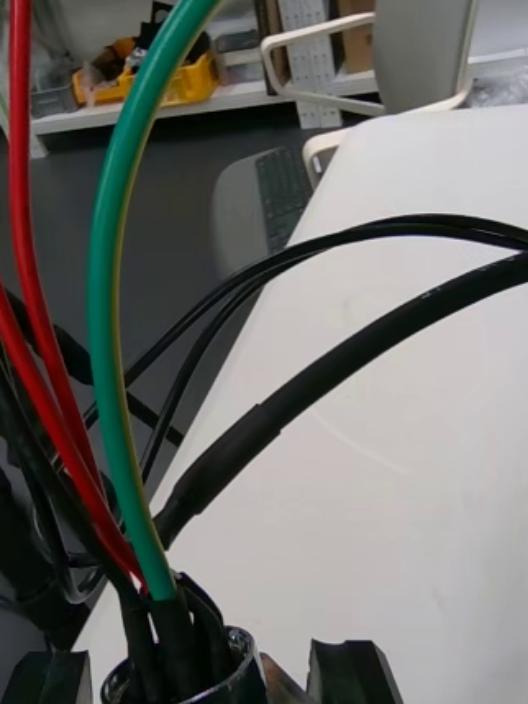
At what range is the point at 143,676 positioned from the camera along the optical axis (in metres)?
0.09

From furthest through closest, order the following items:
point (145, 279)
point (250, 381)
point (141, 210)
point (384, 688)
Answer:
point (141, 210) > point (145, 279) > point (250, 381) > point (384, 688)

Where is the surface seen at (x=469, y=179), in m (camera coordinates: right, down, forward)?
(0.205, -0.172, 0.667)

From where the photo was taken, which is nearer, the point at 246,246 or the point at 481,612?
the point at 481,612

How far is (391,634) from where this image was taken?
333mm

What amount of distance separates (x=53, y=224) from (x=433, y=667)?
98.74 inches

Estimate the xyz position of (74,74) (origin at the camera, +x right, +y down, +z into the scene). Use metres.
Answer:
(-0.861, -1.261, 2.900)

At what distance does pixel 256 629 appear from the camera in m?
0.35

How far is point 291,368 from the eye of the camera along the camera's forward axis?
509 millimetres

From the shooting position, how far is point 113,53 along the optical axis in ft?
9.68

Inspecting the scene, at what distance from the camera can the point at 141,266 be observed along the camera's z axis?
2142 millimetres

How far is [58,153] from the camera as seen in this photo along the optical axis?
3.17m

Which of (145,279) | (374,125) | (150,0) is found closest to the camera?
(374,125)

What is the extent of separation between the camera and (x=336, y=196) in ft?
2.32

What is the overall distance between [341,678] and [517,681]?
0.862 ft

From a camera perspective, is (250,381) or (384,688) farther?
(250,381)

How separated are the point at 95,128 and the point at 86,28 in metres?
0.45

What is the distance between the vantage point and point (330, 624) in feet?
1.13

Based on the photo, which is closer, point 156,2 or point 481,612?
point 481,612

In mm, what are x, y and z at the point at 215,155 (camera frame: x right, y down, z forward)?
(-203, -815, 2690)

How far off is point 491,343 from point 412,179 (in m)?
0.28

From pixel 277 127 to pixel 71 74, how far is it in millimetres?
1100

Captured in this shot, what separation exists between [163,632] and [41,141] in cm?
340.5
